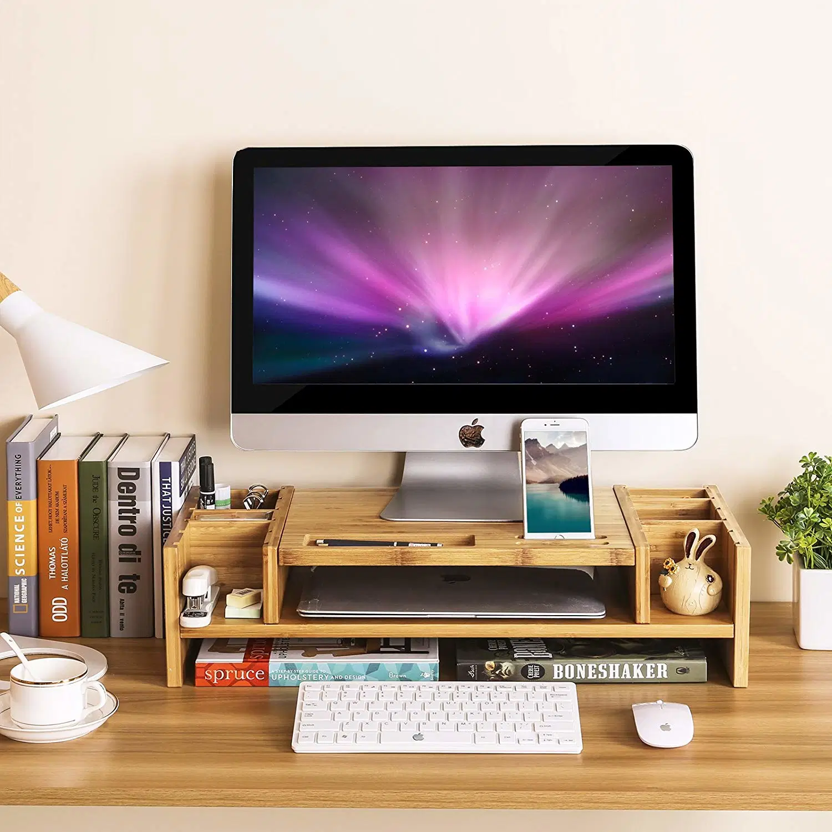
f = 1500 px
approx. length of the book with green spine seen at x=95, y=537:
0.7ft
approx. length of the book seen at x=582, y=660:
0.9ft
approx. length of the silver laptop seen at x=450, y=592:
1.0ft
